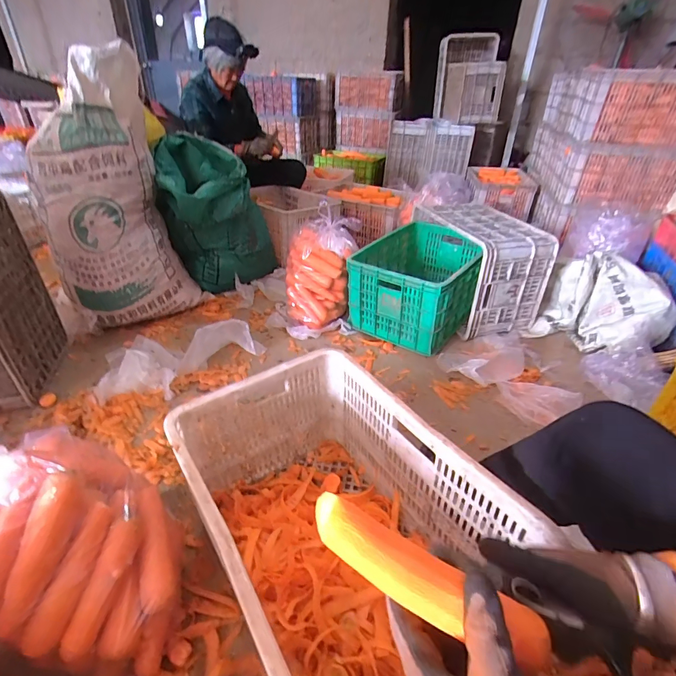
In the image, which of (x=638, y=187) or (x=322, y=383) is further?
(x=638, y=187)

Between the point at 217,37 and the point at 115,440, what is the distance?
5.798 ft

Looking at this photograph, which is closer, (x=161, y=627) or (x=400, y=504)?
(x=161, y=627)

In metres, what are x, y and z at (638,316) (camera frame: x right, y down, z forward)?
(0.843, -0.061, 1.085)

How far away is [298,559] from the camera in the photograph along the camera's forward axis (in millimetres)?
650

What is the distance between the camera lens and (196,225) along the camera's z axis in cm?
136.7

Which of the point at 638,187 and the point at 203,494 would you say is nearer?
the point at 203,494

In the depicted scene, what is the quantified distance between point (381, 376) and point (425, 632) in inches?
34.95

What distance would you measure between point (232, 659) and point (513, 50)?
9.720 feet

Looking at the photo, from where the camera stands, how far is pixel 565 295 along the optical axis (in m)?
1.30

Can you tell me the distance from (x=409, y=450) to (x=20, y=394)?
3.229 feet

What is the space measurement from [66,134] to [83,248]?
30.3cm

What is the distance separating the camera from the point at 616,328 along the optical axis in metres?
1.10

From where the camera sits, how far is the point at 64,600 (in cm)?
51.4

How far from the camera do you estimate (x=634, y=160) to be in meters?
1.62

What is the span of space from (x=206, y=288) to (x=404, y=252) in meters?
0.80

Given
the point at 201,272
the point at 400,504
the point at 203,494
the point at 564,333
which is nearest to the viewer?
the point at 203,494

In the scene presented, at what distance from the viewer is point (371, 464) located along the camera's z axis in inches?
31.83

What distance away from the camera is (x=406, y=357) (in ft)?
4.06

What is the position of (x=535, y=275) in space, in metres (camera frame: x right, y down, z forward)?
(0.637, -0.200, 1.242)

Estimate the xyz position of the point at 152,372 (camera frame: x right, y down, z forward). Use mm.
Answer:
(-527, 98, 1096)

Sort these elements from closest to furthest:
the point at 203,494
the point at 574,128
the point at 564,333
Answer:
the point at 203,494 < the point at 564,333 < the point at 574,128

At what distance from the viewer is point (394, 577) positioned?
25.4 centimetres
